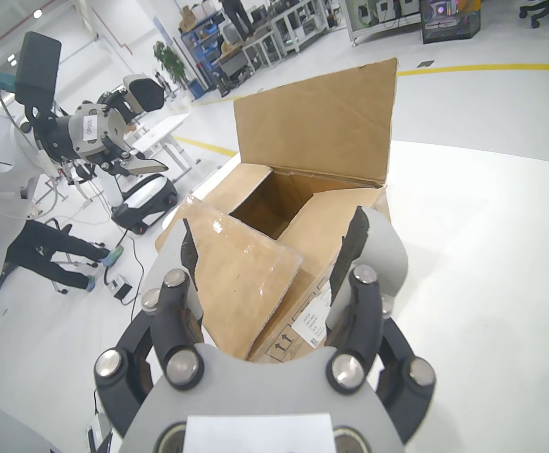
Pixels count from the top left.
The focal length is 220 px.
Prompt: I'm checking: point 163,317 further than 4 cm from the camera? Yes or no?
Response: Yes.

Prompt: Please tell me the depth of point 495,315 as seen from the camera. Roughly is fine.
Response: 25 cm.

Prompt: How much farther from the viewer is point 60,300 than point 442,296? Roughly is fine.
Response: 189 cm.

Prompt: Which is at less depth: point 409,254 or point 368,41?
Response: Point 409,254.

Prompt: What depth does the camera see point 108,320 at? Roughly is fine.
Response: 163 cm.

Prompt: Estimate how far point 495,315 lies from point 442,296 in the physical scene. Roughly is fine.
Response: 6 cm.

